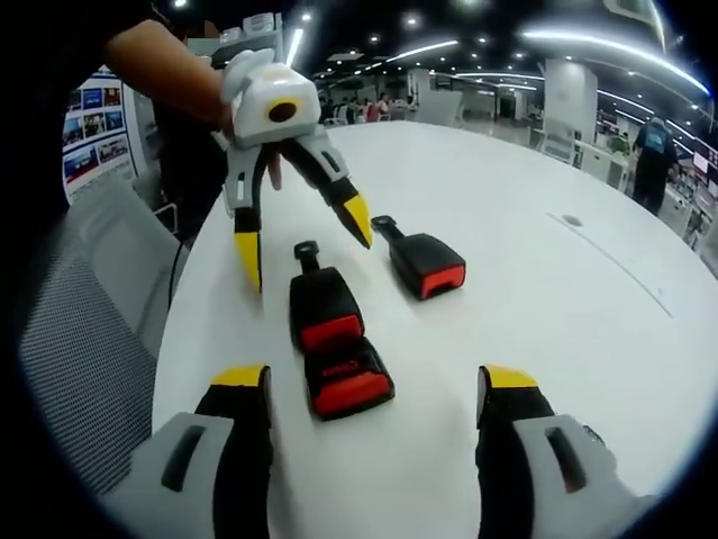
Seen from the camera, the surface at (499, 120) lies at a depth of 4026 mm.
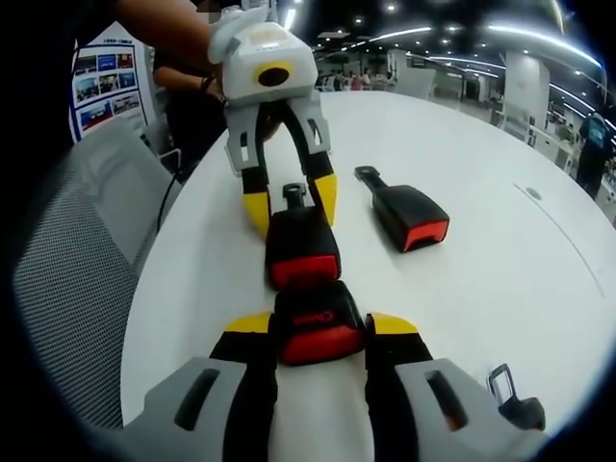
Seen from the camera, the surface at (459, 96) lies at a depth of 3407 mm.
